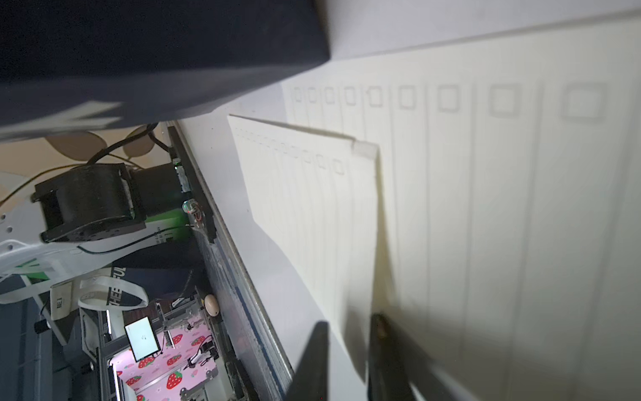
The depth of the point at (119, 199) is 393 mm.
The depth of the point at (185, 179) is 423 mm.
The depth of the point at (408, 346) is 87 mm.
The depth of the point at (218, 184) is 293 mm.
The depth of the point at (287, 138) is 114 mm.
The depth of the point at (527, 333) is 54 mm.
